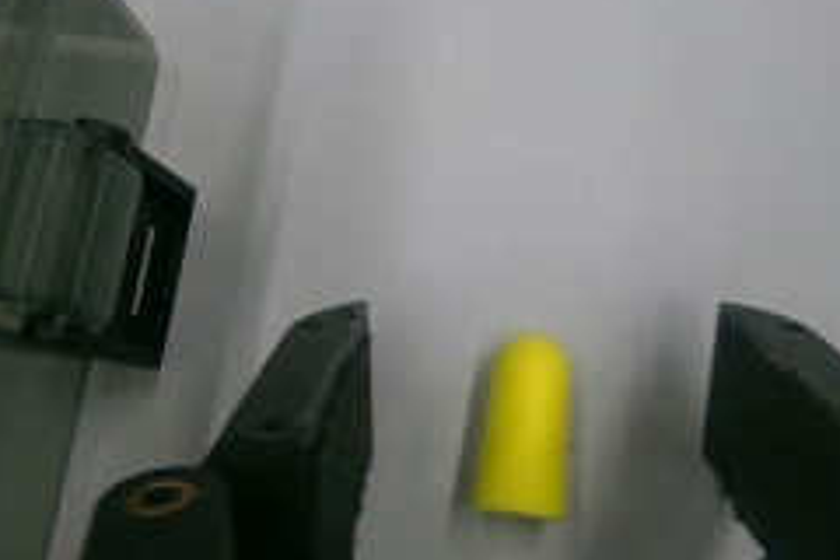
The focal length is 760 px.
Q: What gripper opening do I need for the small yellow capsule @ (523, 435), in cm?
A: 1.1cm
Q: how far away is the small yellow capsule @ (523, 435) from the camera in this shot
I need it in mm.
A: 100mm
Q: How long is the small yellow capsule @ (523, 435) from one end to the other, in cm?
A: 2.4cm
